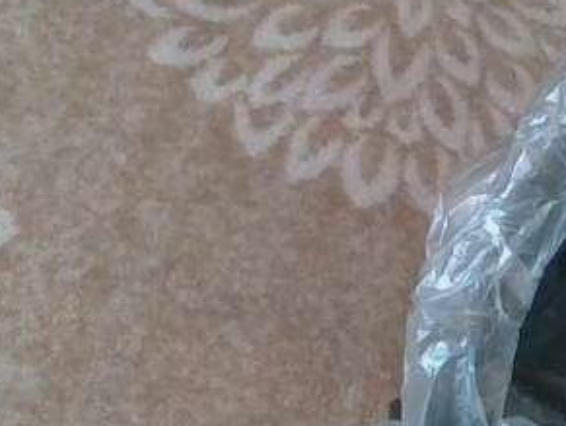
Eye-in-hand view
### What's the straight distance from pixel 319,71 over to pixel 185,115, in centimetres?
10 cm

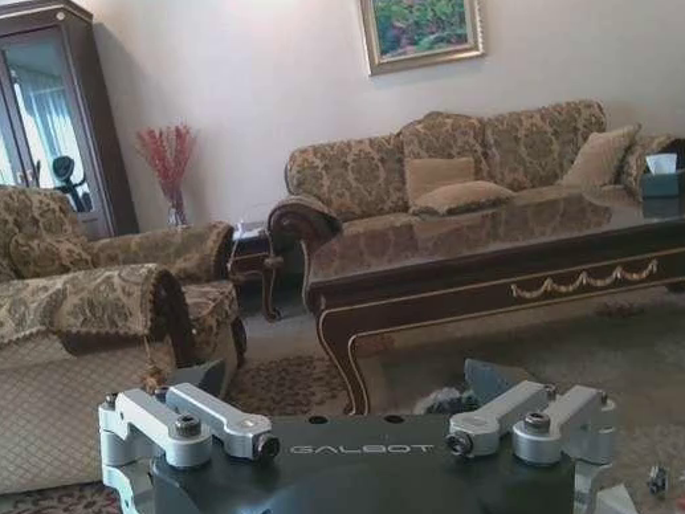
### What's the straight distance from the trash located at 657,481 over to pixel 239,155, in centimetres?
304 cm

